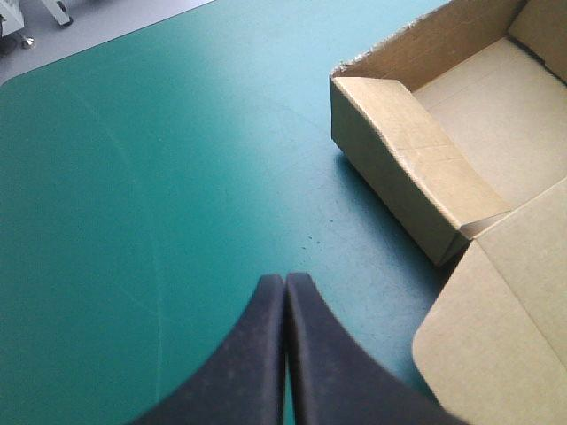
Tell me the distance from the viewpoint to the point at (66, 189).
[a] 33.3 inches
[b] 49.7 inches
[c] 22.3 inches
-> [c] 22.3 inches
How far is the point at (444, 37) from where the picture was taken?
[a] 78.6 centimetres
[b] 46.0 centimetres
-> [b] 46.0 centimetres
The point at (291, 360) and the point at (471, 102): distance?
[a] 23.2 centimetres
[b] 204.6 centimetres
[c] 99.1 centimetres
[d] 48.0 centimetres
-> [d] 48.0 centimetres
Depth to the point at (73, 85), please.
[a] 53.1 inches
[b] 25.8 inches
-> [b] 25.8 inches
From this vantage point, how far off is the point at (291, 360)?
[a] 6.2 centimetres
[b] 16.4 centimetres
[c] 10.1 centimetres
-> [c] 10.1 centimetres
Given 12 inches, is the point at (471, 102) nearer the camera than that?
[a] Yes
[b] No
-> [b] No
